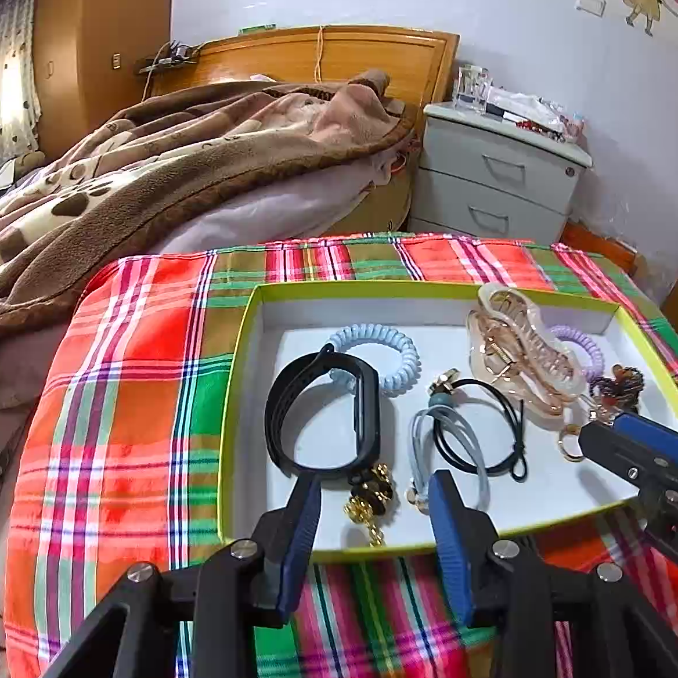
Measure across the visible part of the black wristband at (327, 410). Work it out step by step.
Real size ≈ 5.3 cm
Endpoints: (264, 412), (378, 410)
Size in pixels = √((378 − 264)² + (412 − 410)²) = 114 px
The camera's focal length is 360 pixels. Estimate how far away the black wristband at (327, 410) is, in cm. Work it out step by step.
Depth = focal length × real size ÷ size in pixels = 360 × 5.3 ÷ 114 = 16.7 cm
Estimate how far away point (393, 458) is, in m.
0.171
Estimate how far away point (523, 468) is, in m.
0.174
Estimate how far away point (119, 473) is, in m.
0.146
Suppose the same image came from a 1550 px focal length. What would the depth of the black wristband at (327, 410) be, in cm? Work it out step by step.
Depth = focal length × real size ÷ size in pixels = 1550 × 5.3 ÷ 114 = 72.1 cm
